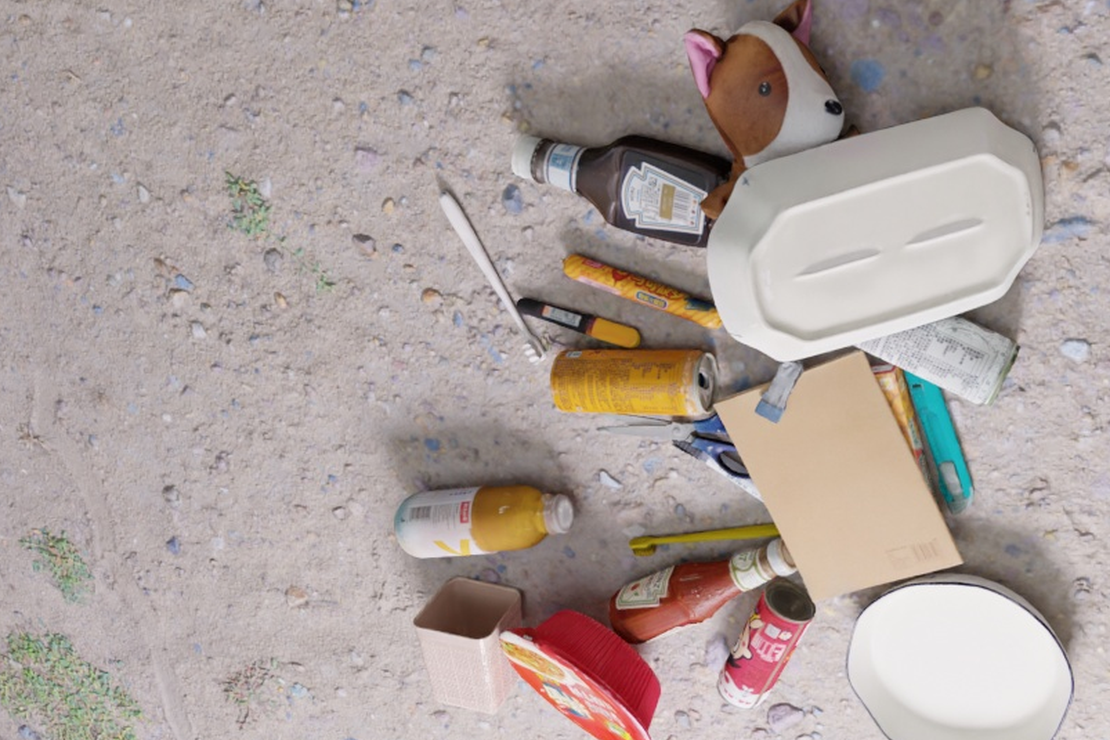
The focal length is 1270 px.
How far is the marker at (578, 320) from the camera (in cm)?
115.7
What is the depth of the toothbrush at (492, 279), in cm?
116.8
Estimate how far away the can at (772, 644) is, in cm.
122.5
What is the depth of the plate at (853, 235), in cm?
93.6
